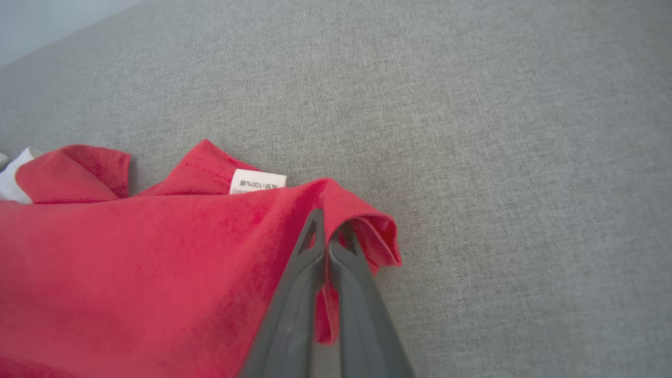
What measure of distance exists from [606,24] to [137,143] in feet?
0.958

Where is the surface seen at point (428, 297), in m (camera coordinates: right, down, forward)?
(0.041, 0.040, 0.116)

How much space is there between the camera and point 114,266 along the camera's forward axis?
112 millimetres

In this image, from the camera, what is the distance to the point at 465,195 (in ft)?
0.401

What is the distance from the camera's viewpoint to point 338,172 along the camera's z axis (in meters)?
0.135

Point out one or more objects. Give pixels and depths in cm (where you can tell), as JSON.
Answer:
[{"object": "held hem", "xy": [344, 203]}, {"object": "small white label", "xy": [256, 180], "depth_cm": 12.4}]

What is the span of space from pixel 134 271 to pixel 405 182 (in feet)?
0.432

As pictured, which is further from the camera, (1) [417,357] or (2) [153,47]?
(2) [153,47]

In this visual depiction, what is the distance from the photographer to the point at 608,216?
110mm

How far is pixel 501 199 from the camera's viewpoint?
4.69 inches

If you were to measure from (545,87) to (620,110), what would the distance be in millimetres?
37

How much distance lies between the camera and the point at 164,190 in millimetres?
132

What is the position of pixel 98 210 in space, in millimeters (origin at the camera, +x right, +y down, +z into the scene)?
(-112, 1, 117)

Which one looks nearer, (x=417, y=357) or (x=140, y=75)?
(x=417, y=357)

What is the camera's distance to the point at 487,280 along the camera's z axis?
113 millimetres

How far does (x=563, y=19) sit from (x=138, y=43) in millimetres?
302

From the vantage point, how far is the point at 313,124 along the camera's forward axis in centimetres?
14.5
